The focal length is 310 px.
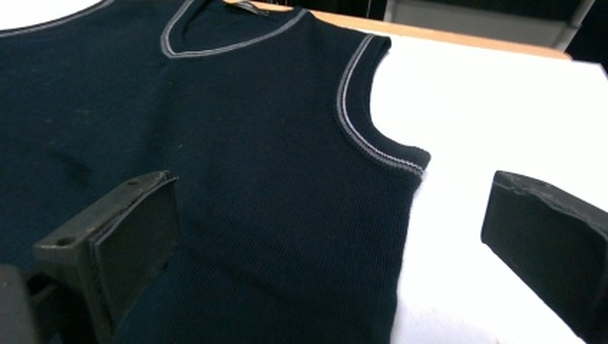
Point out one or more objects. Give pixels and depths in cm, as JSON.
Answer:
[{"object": "collar", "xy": [230, 39], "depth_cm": 34.7}]

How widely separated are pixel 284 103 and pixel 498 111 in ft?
0.587

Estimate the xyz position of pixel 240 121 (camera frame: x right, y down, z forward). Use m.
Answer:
(-0.048, -0.040, 0.239)

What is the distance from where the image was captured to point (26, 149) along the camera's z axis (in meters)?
0.210

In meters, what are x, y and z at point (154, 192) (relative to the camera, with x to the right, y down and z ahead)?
(-0.038, 0.005, 0.079)

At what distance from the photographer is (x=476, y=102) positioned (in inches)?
10.55

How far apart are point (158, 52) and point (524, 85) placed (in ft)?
1.183

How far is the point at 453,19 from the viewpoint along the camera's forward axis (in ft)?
4.690

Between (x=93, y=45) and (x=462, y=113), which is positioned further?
(x=93, y=45)

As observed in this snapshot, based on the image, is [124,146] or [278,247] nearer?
[278,247]

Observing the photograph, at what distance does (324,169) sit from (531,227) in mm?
135

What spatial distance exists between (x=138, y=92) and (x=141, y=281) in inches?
9.28

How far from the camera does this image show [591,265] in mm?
63

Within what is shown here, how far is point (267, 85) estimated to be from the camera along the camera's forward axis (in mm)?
278

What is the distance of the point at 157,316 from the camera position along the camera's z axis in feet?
0.455

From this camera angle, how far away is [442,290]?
0.151 meters

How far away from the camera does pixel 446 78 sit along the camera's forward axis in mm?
298
